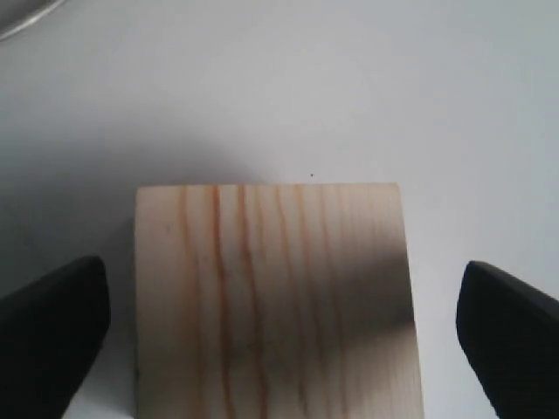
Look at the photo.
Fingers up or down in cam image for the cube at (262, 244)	Up
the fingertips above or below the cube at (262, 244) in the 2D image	Below
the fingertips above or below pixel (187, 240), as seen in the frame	Below
